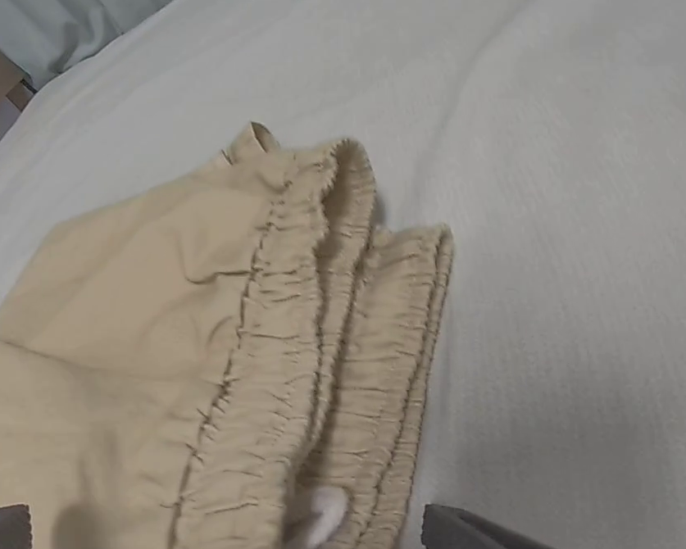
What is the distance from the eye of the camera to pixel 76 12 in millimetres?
978

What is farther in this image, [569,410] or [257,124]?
[257,124]

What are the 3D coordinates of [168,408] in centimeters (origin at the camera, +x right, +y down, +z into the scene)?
(-4.6, 3.7, 10.5)

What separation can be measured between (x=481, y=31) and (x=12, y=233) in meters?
0.506

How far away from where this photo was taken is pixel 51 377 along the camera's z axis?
0.125 m

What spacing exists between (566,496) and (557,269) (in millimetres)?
68

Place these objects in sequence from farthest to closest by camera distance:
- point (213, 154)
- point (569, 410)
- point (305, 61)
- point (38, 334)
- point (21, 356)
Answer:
point (305, 61) > point (213, 154) > point (38, 334) > point (21, 356) > point (569, 410)

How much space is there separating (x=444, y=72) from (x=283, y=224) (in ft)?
0.480

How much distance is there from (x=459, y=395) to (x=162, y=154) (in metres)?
0.301

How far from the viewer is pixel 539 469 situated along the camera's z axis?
105 mm

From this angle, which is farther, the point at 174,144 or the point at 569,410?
the point at 174,144

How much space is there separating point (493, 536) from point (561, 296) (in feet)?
0.255

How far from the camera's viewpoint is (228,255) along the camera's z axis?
0.158 metres

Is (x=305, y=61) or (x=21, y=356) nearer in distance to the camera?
(x=21, y=356)

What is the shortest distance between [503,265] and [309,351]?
0.073 meters

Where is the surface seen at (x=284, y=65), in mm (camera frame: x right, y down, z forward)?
(-41, -173, 333)

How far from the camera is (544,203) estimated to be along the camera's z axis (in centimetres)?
15.1

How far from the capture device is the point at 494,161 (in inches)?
6.74

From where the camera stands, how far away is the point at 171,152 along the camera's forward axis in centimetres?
31.9

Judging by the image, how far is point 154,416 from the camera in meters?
0.104

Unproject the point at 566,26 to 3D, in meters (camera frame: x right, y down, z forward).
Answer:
(0.129, -0.133, 0.213)

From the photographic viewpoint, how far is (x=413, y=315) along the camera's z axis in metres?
0.138

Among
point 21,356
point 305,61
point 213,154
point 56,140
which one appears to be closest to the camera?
point 21,356
